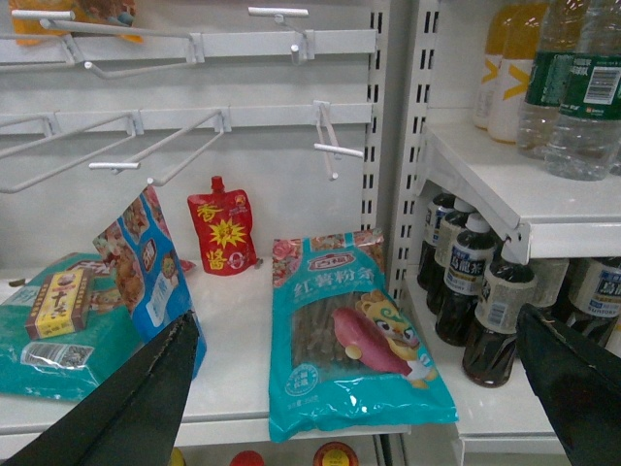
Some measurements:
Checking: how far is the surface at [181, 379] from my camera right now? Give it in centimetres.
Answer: Roughly 8.9 centimetres
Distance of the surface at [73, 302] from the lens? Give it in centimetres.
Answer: Roughly 49.6 centimetres
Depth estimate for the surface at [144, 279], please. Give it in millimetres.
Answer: Roughly 409 millimetres
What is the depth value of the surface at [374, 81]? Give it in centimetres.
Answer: Roughly 60.7 centimetres
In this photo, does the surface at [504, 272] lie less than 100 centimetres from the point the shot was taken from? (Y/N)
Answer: Y
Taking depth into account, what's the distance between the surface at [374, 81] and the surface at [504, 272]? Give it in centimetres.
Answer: Roughly 34.8 centimetres
